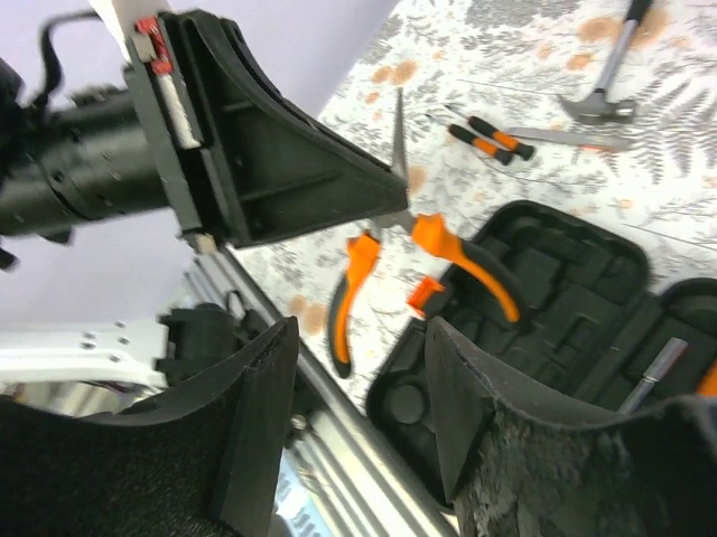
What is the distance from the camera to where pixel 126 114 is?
7.43 inches

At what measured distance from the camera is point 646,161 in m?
0.369

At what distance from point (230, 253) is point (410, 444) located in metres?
0.436

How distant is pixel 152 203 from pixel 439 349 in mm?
156

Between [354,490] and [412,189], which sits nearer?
[354,490]

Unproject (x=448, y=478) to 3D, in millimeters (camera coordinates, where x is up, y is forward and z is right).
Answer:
(-49, 105, 21)

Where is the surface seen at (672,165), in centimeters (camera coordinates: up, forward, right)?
(8.9, 35.6, 25.5)

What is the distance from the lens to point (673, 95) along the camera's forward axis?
0.375 m

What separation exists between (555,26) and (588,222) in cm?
26.5

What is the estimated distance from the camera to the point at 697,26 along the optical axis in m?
0.383

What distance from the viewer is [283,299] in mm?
579

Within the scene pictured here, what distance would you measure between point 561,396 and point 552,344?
280 millimetres

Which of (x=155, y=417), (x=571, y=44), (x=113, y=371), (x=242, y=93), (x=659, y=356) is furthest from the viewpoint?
(x=571, y=44)

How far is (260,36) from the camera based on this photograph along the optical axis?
0.623 metres

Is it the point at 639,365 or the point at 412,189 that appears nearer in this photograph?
the point at 639,365

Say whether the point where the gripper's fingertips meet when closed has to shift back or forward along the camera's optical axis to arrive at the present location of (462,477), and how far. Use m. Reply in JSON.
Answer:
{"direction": "back", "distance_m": 0.057}

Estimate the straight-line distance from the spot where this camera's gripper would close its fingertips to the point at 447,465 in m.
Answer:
0.055

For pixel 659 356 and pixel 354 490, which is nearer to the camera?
pixel 659 356

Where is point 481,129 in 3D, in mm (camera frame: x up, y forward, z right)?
(157, 474, 129)

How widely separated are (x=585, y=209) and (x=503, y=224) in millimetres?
70

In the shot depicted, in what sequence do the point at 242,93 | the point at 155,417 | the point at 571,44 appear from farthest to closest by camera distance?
the point at 571,44 > the point at 242,93 > the point at 155,417

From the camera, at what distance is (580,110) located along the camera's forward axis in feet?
1.337

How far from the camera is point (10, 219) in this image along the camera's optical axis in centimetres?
20.6

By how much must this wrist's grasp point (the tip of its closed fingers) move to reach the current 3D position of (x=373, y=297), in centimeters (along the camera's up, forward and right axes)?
(-0.8, 34.4, 1.3)

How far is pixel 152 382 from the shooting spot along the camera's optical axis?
1.366 ft

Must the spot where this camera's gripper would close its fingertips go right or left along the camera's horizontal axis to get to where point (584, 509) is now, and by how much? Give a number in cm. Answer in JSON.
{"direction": "right", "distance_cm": 2.5}

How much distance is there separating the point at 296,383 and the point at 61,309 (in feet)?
1.393
